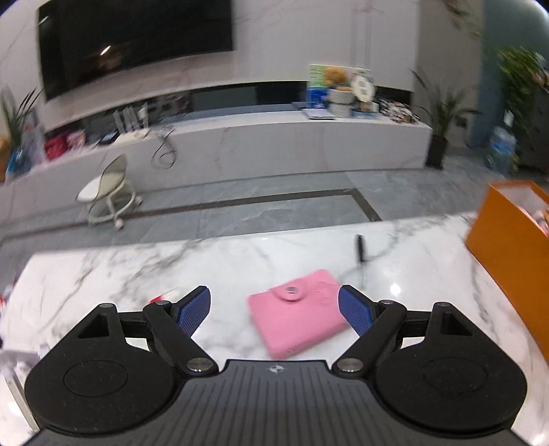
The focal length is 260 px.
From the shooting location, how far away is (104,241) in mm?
999

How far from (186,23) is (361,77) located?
41.05 inches

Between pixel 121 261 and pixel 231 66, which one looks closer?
pixel 121 261

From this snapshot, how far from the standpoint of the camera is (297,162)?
1.37 metres

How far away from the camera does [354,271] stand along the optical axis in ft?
1.08

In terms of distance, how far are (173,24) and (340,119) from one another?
3.444ft

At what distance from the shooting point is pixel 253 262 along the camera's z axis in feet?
1.14

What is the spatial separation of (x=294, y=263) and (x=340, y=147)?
1173mm

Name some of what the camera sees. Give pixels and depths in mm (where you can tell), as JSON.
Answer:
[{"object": "orange box", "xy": [511, 240]}, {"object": "table", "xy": [137, 263], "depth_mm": 345}, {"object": "black pen", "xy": [360, 256], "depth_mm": 344}, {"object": "pink snap wallet", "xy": [296, 312], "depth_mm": 262}]

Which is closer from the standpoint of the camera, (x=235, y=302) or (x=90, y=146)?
(x=235, y=302)

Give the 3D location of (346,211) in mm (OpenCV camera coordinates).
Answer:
(322, -80, 1136)

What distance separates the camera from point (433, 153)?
59.21 inches

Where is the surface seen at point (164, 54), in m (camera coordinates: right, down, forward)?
(-0.575, -0.903, 1.007)

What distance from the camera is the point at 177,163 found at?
1.25 meters

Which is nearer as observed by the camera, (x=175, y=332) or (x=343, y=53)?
(x=175, y=332)

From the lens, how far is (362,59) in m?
1.26

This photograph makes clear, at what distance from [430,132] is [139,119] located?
70.33 inches

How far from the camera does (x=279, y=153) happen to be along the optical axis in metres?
1.32
